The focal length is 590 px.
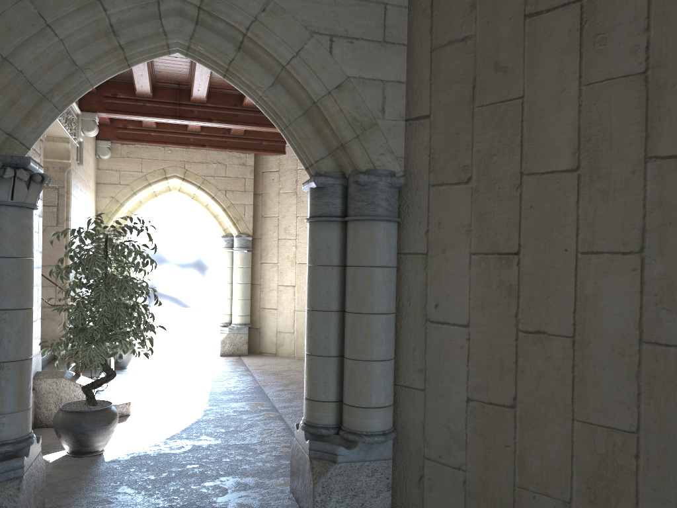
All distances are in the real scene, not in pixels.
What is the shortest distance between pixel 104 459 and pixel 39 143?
98.5 inches

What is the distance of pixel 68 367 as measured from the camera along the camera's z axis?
12.3 ft

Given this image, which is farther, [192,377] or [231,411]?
[192,377]

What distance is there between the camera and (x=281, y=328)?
8.53 m

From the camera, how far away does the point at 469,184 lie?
2.74m

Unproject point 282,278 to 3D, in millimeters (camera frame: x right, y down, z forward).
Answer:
(-813, -36, 8523)

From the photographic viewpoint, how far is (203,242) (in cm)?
1016

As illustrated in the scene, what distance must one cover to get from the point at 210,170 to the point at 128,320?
191 inches

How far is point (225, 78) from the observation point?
9.57 ft

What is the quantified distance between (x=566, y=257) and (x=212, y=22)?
6.29 ft

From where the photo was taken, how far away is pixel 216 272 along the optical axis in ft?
33.6

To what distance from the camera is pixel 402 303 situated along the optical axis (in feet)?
9.91

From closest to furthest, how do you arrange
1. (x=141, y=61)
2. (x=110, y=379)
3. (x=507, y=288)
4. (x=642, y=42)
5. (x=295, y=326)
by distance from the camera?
(x=642, y=42), (x=507, y=288), (x=141, y=61), (x=110, y=379), (x=295, y=326)

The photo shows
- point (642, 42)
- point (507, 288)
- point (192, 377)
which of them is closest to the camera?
point (642, 42)

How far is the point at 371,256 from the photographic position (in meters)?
2.87

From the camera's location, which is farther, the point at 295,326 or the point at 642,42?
the point at 295,326

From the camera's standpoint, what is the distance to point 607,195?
2.28 meters

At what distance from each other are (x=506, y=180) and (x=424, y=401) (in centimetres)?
114

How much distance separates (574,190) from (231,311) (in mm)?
6769

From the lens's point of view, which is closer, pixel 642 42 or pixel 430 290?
pixel 642 42

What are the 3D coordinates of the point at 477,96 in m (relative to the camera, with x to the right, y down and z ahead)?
(0.64, -0.86, 2.71)

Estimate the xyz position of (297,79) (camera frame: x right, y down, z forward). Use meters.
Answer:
(-0.20, -0.98, 2.84)

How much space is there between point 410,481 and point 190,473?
1424mm
